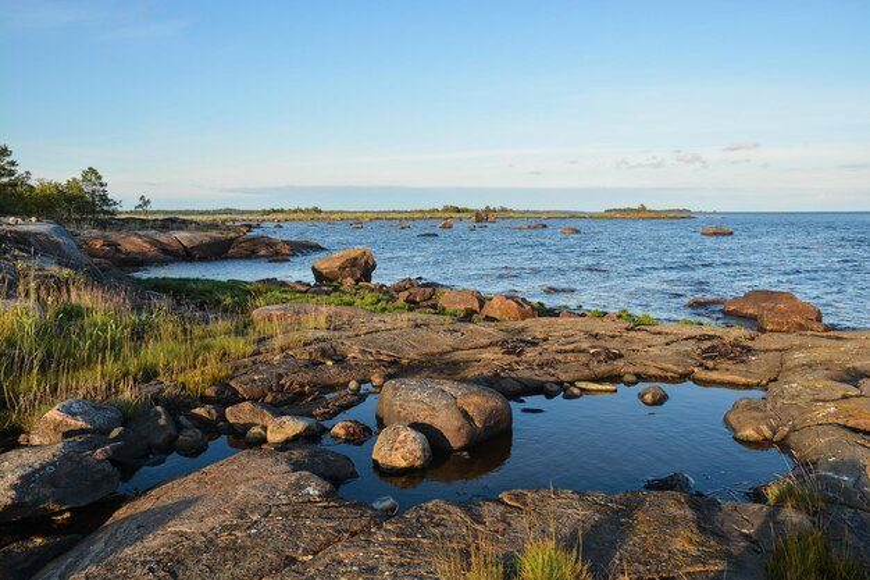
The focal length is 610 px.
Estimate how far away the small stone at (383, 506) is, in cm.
828.5
